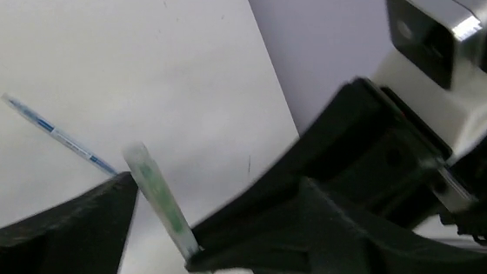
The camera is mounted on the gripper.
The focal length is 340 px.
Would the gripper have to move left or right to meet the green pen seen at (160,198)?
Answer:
left
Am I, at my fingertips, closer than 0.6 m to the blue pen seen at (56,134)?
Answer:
Yes.
